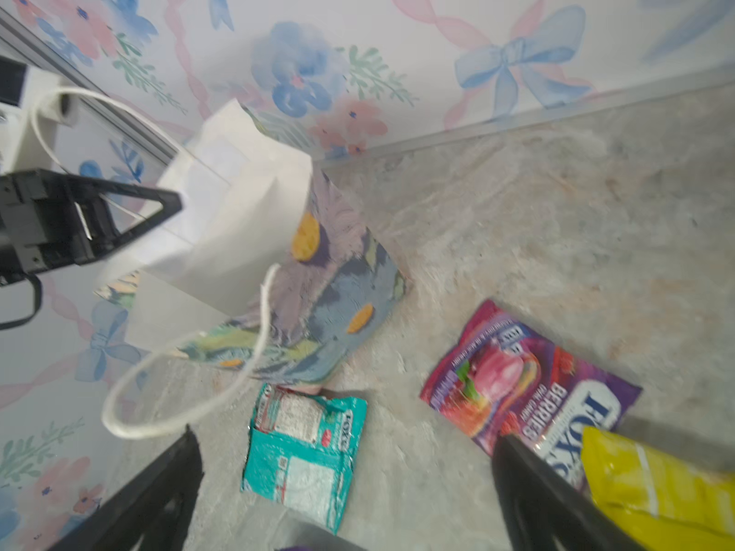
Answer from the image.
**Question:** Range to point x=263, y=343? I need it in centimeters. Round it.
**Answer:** That's 20 cm.

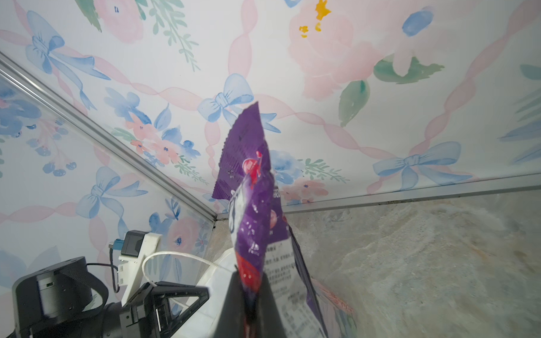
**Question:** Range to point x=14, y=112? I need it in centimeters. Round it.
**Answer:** That's 42 cm.

